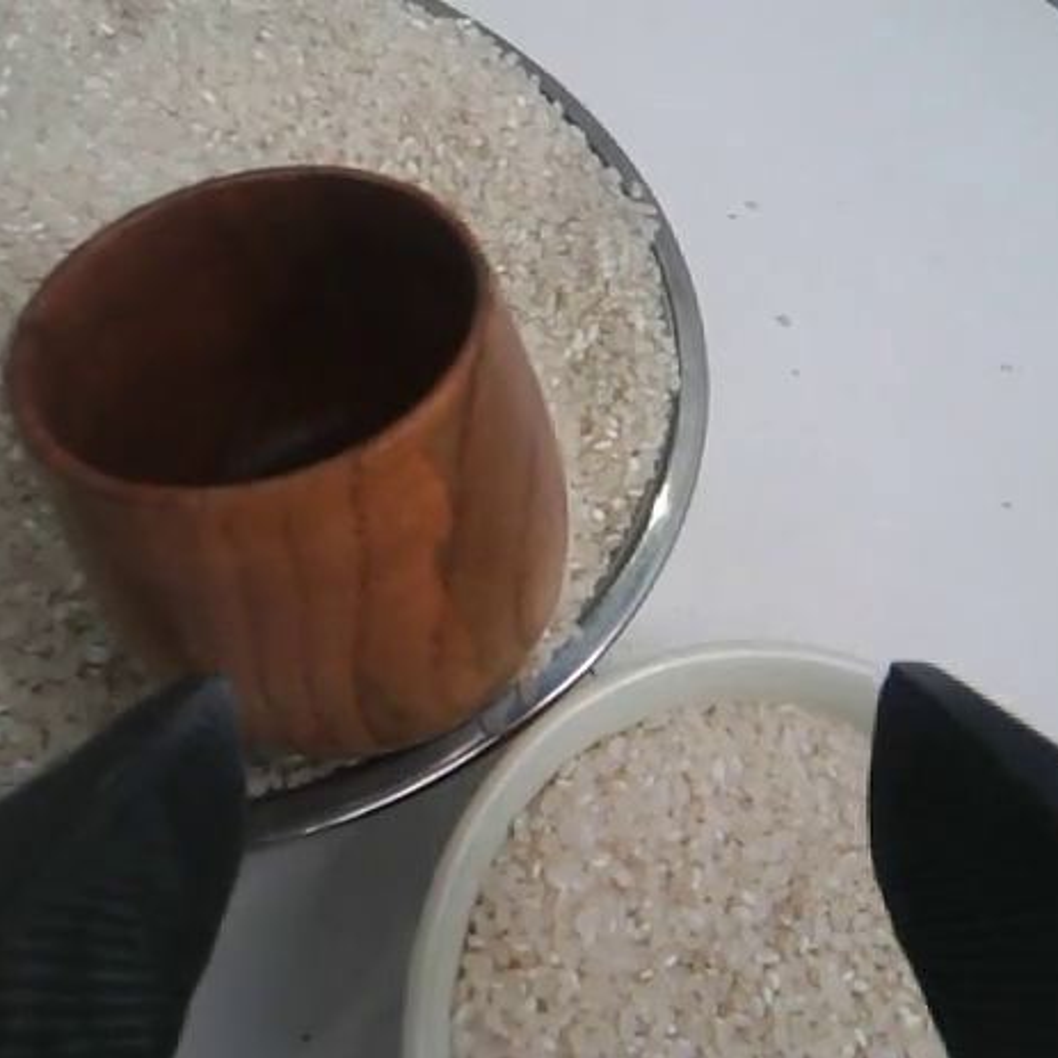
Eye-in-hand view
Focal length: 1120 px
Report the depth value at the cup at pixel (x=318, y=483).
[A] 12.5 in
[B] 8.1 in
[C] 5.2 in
C
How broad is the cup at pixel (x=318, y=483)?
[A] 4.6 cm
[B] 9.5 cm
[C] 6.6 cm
C
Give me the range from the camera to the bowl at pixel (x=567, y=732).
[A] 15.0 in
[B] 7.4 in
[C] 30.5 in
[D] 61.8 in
B
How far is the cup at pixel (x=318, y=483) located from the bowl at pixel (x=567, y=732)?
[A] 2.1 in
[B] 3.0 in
B
